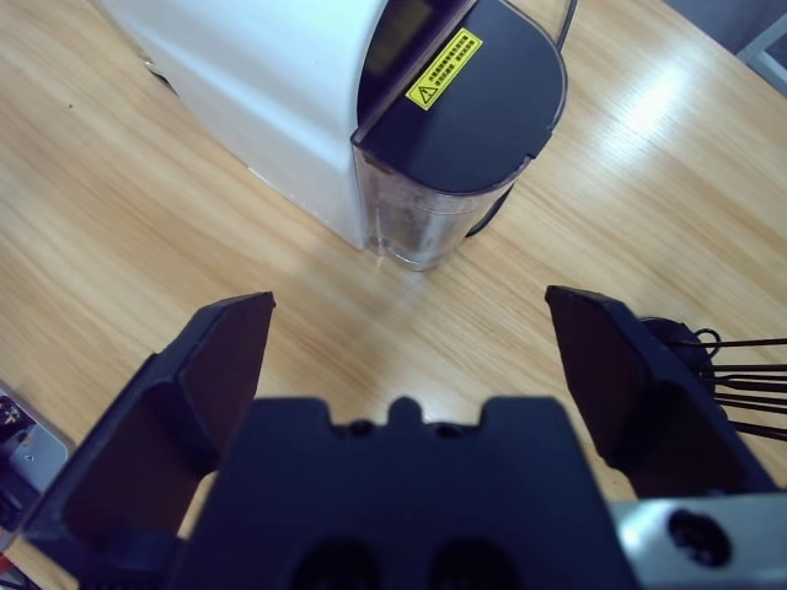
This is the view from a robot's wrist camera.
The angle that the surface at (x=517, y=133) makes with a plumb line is 88 degrees.
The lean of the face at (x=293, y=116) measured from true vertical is 11 degrees.
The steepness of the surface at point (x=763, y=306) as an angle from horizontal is 0 degrees.
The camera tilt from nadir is 9 degrees.
